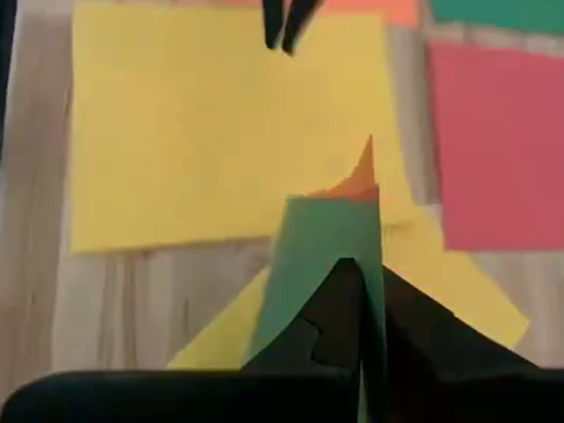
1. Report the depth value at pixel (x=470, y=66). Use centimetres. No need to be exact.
46
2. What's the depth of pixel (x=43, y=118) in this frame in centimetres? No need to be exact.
39
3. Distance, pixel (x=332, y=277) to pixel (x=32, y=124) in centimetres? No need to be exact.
38
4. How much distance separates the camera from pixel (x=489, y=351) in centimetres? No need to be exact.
6
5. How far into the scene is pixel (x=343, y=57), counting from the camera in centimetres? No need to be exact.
44
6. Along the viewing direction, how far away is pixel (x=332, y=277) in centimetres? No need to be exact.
9
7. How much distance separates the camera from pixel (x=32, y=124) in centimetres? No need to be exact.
38
